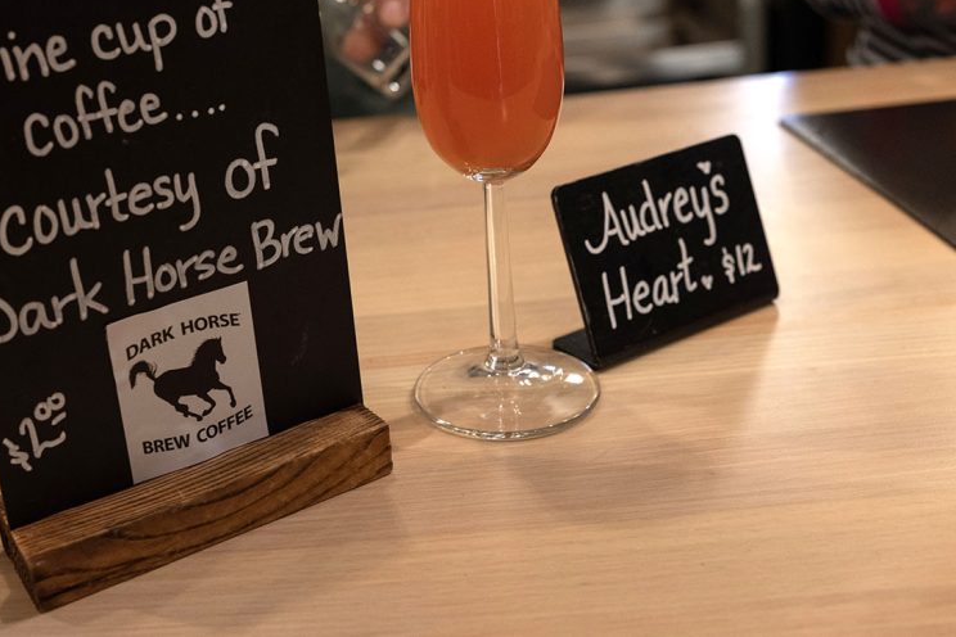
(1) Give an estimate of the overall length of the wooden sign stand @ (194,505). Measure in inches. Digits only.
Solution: 5.0
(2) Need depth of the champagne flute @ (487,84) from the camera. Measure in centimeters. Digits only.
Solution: 60.1
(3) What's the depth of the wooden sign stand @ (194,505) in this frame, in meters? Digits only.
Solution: 0.545
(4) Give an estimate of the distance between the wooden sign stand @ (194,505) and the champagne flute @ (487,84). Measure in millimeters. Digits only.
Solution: 181
